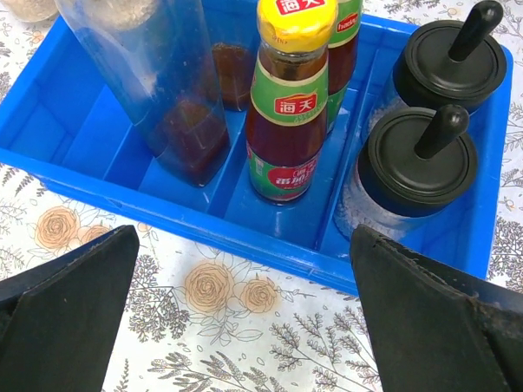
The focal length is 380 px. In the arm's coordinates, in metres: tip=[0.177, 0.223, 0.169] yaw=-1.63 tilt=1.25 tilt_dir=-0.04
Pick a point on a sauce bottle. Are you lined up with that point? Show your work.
Sauce bottle: at (297, 2)
Where the gripper would land if lowered straight down: (259, 285)
Offset right in the picture ≈ 0.026 m
Offset up in the picture ≈ 0.087 m
Picture right, in the arm's axes = (cos(yaw), sin(yaw)) = (cos(-1.63), sin(-1.63)) = (-0.059, -0.998)
Picture up, in the arm's axes = (-sin(yaw), cos(yaw)) = (0.998, -0.059)
Move = offset right × picture right + offset up × picture up = 0.026 × (-0.059, -0.998) + 0.087 × (0.998, -0.059) = (0.085, -0.031) m
Goal = tip + move = (0.177, 0.223) + (0.085, -0.031) = (0.262, 0.192) m
Length of the move = √(0.085² + (-0.031)²) = 0.090 m
Lined up (within 0.02 m)? 0.090 ≥ 0.02, so no
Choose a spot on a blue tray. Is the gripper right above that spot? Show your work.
Blue tray: at (60, 132)
Where the gripper would land if lowered straight down: (259, 285)
Offset right in the picture ≈ -0.174 m
Offset up in the picture ≈ 0.132 m
Picture right, in the arm's axes = (cos(yaw), sin(yaw)) = (cos(-1.63), sin(-1.63)) = (-0.059, -0.998)
Picture up, in the arm's axes = (-sin(yaw), cos(yaw)) = (0.998, -0.059)
Move = offset right × picture right + offset up × picture up = -0.174 × (-0.059, -0.998) + 0.132 × (0.998, -0.059) = (0.142, 0.166) m
Goal = tip + move = (0.177, 0.223) + (0.142, 0.166) = (0.319, 0.389) m
Length of the move = √(0.142² + 0.166²) = 0.218 m
Lined up (within 0.02 m)? 0.218 ≥ 0.02, so no
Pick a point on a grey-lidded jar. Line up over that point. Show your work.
Grey-lidded jar: at (415, 166)
Where the gripper would land if lowered straight down: (259, 285)
Offset right in the picture ≈ 0.092 m
Offset up in the picture ≈ 0.049 m
Picture right, in the arm's axes = (cos(yaw), sin(yaw)) = (cos(-1.63), sin(-1.63)) = (-0.059, -0.998)
Picture up, in the arm's axes = (-sin(yaw), cos(yaw)) = (0.998, -0.059)
Move = offset right × picture right + offset up × picture up = 0.092 × (-0.059, -0.998) + 0.049 × (0.998, -0.059) = (0.043, -0.095) m
Goal = tip + move = (0.177, 0.223) + (0.043, -0.095) = (0.220, 0.128) m
Length of the move = √(0.043² + (-0.095)²) = 0.104 m
Already lined up (within 0.02 m)? 0.104 ≥ 0.02, so no
